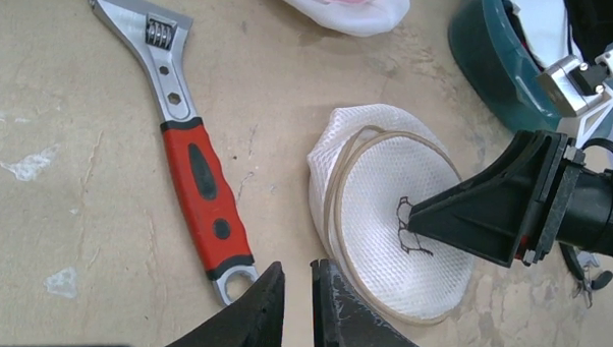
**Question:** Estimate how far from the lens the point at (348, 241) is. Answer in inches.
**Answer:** 12.7 inches

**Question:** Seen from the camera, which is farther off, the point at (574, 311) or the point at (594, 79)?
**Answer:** the point at (574, 311)

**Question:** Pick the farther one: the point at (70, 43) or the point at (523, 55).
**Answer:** the point at (523, 55)

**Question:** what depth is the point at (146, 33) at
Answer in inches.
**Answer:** 12.0 inches

